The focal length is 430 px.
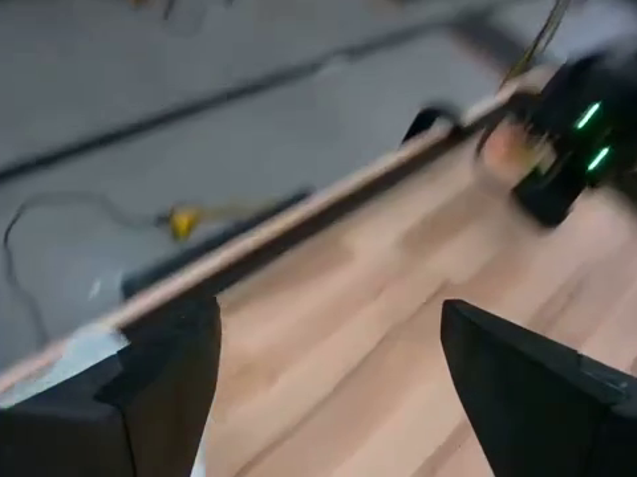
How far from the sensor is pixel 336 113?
1978 mm

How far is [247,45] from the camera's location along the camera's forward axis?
7.048 feet

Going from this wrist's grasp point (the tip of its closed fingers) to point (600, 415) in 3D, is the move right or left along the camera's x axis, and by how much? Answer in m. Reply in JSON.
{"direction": "right", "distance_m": 0.035}

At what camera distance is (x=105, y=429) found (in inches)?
2.04

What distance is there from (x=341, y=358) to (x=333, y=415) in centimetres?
5.3

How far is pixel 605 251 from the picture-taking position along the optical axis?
22.15 inches

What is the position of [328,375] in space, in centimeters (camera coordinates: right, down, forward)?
(0.8, 12.5, 39.2)

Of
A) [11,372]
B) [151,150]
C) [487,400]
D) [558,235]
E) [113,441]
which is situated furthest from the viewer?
[151,150]

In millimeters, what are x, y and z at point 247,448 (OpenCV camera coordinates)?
(-58, 171, 342)

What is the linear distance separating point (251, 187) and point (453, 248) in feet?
3.92

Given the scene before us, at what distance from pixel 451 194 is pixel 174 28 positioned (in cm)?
203.8

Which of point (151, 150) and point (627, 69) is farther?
point (151, 150)

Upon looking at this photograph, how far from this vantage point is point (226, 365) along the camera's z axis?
0.38 meters

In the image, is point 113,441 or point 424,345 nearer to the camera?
point 113,441

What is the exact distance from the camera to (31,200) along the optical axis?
137.6cm

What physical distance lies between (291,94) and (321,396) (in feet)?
5.93

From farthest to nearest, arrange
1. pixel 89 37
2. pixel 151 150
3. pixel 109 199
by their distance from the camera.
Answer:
1. pixel 89 37
2. pixel 151 150
3. pixel 109 199

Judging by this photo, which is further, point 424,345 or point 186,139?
point 186,139

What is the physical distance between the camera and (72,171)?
4.850 ft

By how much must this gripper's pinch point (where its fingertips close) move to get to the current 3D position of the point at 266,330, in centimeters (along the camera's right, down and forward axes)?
(-5.4, 6.7, 29.4)

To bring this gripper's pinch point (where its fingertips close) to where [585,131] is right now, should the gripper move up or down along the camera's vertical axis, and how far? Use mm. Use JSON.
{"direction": "up", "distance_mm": 121}

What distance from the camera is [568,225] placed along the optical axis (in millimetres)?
576

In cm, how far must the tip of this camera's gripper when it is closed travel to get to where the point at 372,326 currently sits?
33.1

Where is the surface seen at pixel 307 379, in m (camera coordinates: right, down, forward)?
(-0.011, 0.127, 0.386)

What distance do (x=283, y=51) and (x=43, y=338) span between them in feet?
5.66

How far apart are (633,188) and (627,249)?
0.11 m

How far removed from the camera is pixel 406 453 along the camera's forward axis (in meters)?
0.37
